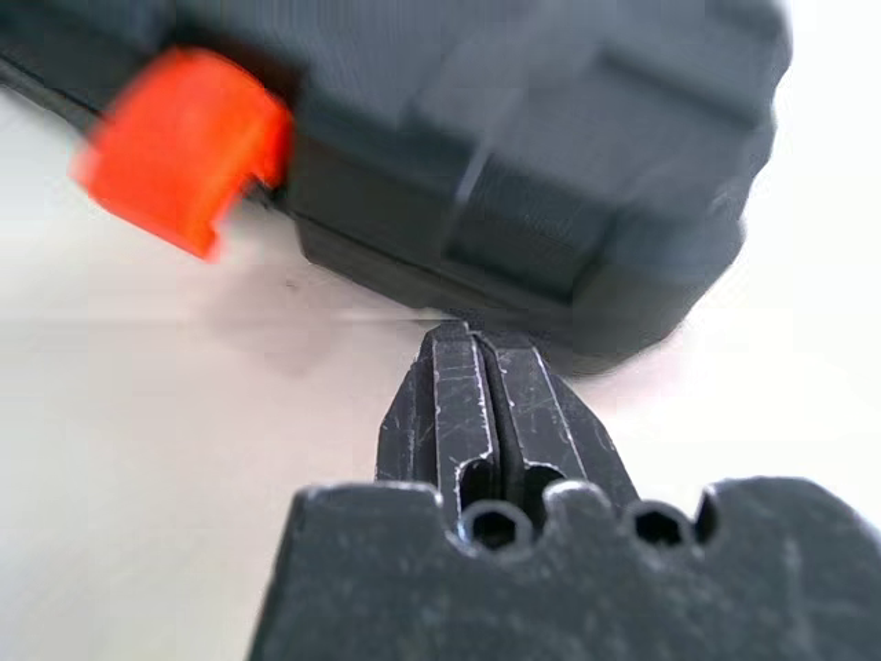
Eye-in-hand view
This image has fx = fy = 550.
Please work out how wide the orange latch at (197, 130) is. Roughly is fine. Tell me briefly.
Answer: Around 4 cm, I'd say.
